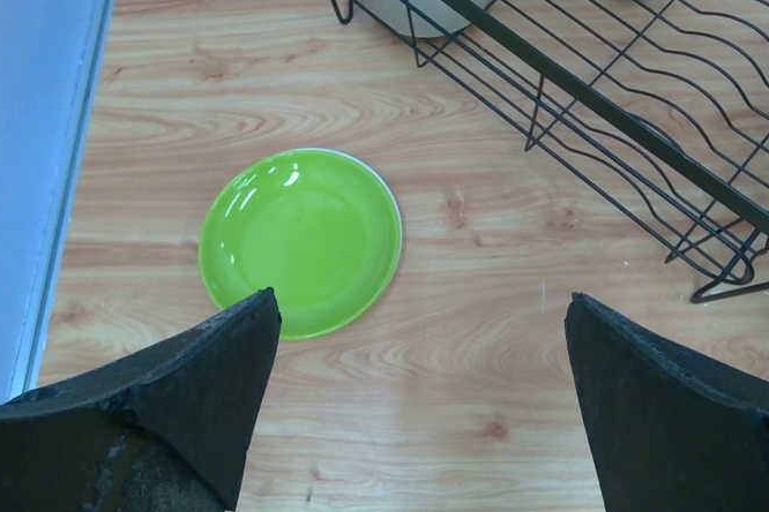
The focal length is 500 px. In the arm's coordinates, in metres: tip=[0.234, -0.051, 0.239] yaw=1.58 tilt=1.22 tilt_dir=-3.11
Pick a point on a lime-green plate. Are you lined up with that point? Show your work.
Lime-green plate: at (304, 231)
Where the gripper would land if lowered straight down: (439, 369)
Offset right in the image ≈ -0.107 m
Offset up in the image ≈ 0.105 m
Image right, in the arm's axes = (cos(yaw), sin(yaw)) = (cos(1.58), sin(1.58)) = (-0.009, 1.000)
Image up, in the arm's axes = (-sin(yaw), cos(yaw)) = (-1.000, -0.009)
Move = offset right * image right + offset up * image up = -0.107 * (-0.009, 1.000) + 0.105 * (-1.000, -0.009) = (-0.104, -0.108) m
Target = tip + move = (0.234, -0.051) + (-0.104, -0.108) = (0.130, -0.159) m
Length of the move = sqrt((-0.104)^2 + (-0.108)^2) = 0.150 m
Lined up (within 0.02 m)? 0.150 >= 0.02, so no
